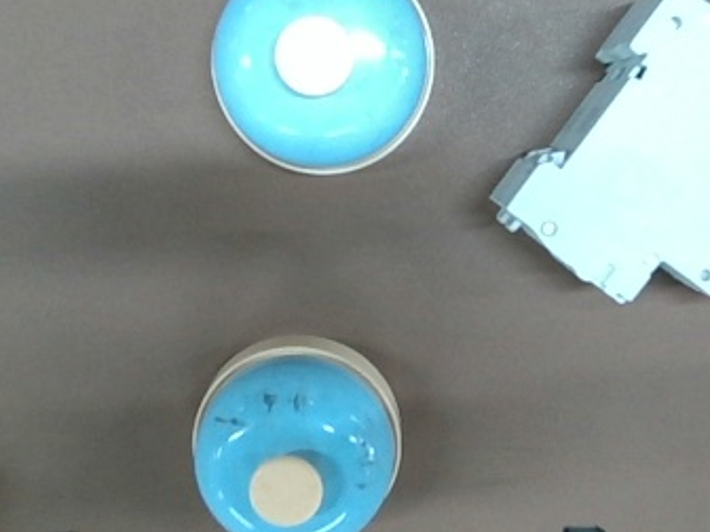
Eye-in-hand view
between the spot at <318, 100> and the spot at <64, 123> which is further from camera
the spot at <64, 123>
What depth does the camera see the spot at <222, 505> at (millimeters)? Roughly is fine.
approximately 231 mm
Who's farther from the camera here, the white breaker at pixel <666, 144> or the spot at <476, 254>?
the spot at <476, 254>
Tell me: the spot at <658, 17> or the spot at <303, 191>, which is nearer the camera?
the spot at <658, 17>
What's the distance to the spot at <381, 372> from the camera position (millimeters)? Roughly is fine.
approximately 257 mm
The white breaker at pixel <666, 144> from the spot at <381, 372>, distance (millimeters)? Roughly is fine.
approximately 108 mm
